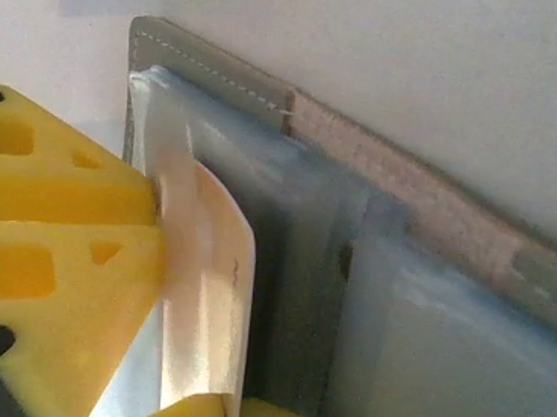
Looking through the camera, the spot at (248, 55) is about 0.10 m away.
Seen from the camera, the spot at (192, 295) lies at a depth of 0.10 m.
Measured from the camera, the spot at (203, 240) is 0.10 m away.
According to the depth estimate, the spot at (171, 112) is 0.11 m from the camera.
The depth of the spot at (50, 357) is 0.08 m.
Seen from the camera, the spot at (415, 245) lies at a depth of 0.07 m.
